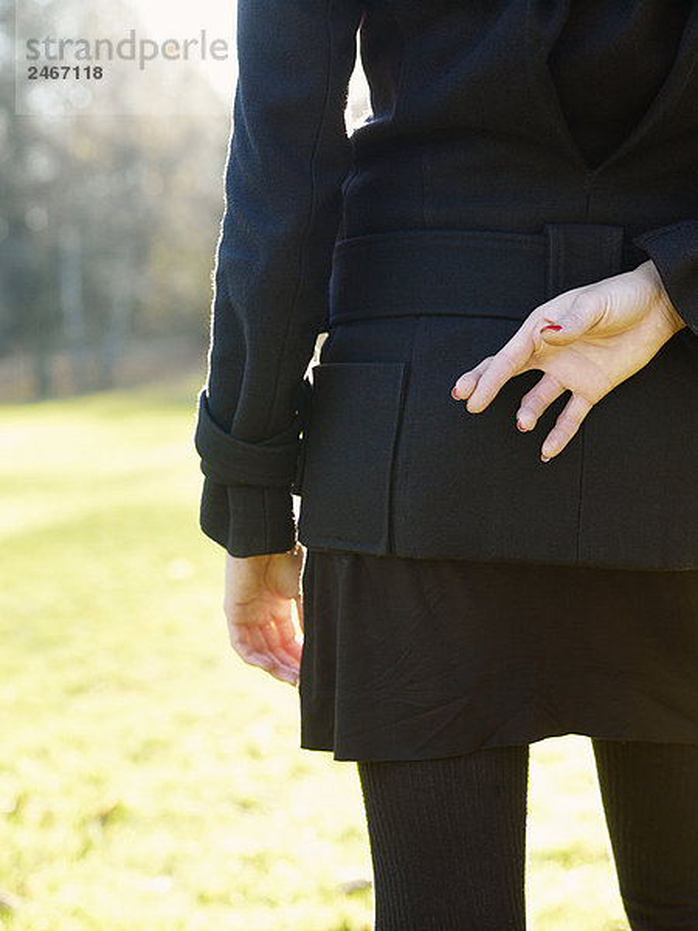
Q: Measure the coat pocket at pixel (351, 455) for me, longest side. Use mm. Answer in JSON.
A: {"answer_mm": 155}
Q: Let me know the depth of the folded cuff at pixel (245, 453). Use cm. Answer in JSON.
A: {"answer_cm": 145.2}
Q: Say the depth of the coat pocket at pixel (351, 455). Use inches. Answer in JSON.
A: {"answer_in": 54.5}
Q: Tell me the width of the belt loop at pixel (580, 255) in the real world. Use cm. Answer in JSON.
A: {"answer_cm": 5.2}
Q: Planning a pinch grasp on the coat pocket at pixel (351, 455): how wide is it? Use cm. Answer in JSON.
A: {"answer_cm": 7.4}
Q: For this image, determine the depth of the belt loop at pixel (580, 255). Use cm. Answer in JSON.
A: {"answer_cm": 134.9}
